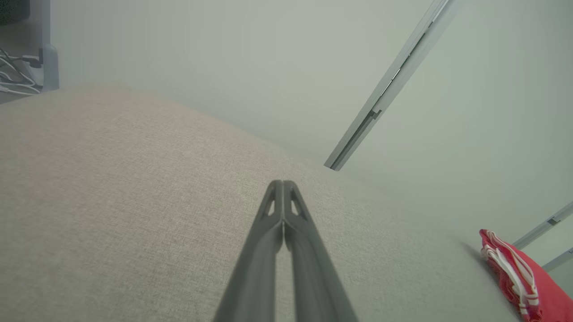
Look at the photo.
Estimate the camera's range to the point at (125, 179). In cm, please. 21.9cm
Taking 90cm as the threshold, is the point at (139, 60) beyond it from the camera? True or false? false
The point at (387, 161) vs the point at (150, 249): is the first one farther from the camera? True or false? true
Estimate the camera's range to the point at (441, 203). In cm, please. 88.3cm
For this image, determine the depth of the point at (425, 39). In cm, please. 60.2cm
